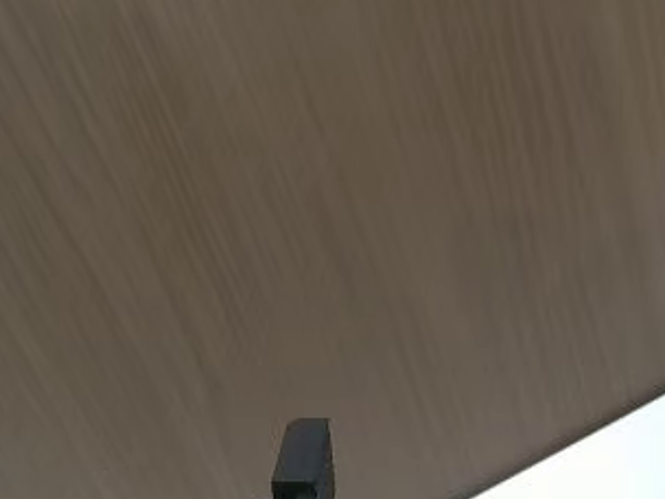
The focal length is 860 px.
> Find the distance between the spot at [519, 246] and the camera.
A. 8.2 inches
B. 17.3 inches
B
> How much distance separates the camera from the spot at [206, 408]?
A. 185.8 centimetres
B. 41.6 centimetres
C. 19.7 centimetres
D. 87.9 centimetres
B
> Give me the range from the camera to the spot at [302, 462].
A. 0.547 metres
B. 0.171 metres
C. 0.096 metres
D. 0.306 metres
B
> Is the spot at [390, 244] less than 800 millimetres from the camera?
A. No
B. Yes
B
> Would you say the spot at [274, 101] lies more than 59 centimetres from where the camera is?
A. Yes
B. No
B
